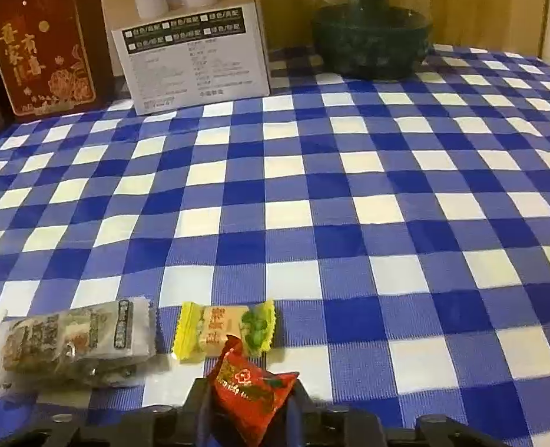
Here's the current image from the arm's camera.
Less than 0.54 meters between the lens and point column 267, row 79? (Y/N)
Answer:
Y
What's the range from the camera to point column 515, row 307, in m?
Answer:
approx. 0.196 meters
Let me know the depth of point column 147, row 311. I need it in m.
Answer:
approx. 0.203 meters
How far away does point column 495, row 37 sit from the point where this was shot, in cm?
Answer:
approx. 50.8 centimeters
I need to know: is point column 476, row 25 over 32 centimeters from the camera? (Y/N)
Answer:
Y
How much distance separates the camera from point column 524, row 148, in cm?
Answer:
approx. 31.7 centimeters
